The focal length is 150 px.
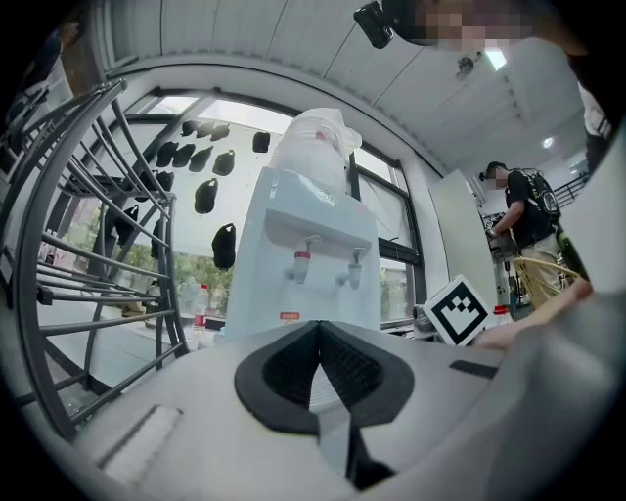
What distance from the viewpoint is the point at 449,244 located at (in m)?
1.14

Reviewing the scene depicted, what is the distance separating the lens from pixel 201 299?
0.54 metres

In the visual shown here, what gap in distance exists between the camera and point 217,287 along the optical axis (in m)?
0.71

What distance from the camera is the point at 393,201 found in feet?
4.93

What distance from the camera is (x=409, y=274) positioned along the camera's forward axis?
1.41 m

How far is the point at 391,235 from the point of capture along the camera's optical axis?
131.3 cm

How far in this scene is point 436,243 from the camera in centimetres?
123.4

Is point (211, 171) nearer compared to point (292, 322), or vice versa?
point (292, 322)

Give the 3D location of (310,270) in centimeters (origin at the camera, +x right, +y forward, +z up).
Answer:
(-0.8, 27.0, -4.0)

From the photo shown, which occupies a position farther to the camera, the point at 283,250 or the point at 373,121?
the point at 373,121

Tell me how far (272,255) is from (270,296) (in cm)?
6.8

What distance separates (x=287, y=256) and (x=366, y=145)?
6.902 ft

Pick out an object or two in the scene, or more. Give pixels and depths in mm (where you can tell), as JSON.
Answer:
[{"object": "person", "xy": [525, 210]}, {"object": "dispenser", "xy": [305, 255], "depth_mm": 216}]

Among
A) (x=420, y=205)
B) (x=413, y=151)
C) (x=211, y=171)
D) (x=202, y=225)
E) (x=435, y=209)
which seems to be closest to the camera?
(x=202, y=225)

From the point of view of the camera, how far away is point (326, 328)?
0.10 m

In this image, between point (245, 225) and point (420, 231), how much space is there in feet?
5.85

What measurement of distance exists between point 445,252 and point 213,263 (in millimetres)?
1873

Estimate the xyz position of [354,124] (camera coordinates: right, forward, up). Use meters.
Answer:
(0.483, 1.446, 1.509)
